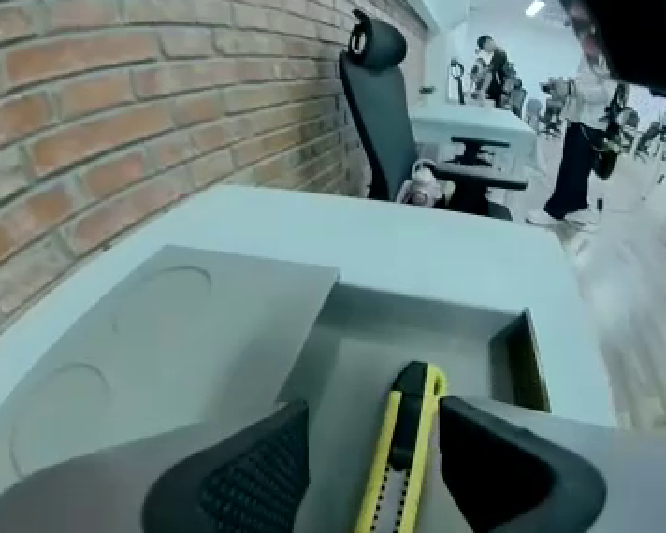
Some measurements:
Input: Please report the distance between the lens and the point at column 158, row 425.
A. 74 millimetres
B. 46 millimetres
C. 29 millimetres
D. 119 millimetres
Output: D
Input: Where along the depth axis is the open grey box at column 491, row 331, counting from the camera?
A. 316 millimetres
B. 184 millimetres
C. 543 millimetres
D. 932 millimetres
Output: B
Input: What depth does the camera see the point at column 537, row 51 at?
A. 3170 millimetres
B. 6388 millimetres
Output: A
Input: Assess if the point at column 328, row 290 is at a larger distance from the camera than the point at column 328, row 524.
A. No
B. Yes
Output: B
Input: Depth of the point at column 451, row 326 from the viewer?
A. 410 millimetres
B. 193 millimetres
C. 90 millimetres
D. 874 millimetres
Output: B
